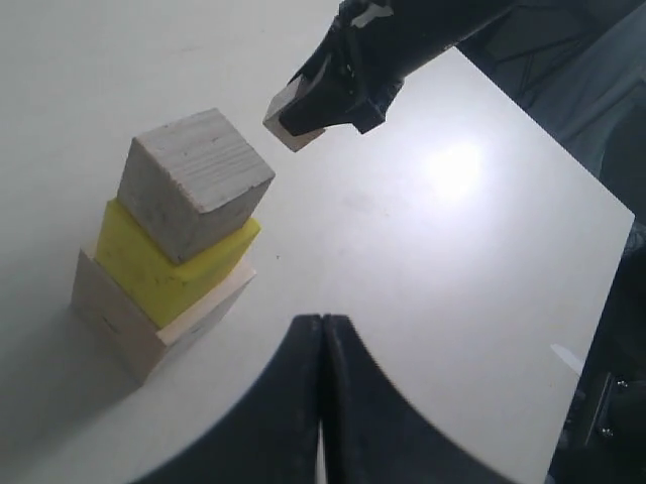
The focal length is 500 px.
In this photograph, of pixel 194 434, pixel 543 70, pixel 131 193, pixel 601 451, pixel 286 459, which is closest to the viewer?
pixel 286 459

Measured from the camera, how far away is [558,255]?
0.65 meters

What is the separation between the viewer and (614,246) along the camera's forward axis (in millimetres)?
723

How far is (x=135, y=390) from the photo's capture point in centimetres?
34.5

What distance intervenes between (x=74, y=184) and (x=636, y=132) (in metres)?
2.14

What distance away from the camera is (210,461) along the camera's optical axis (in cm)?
6.1

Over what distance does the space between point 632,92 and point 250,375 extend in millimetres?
1789

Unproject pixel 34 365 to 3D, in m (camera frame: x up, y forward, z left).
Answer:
(-0.095, 0.327, 0.186)

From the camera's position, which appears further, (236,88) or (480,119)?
(480,119)

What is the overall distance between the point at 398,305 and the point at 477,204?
22.0 cm

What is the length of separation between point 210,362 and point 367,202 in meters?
0.25

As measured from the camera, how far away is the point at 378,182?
576 mm

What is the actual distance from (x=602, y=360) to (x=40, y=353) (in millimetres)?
562

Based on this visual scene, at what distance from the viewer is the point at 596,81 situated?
5.983 ft

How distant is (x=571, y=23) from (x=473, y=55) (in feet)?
1.32

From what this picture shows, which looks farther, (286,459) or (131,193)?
(131,193)

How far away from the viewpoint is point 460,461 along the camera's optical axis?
64mm

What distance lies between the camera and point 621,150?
201.2 centimetres

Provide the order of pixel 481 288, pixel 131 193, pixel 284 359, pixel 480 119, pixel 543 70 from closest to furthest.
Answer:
pixel 284 359
pixel 131 193
pixel 481 288
pixel 480 119
pixel 543 70

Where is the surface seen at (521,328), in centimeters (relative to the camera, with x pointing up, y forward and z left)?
(-11.8, 54.6, -21.9)

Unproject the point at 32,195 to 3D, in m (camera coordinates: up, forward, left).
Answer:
(0.019, 0.388, 0.223)

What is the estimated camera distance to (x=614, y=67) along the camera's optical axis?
175.7 cm
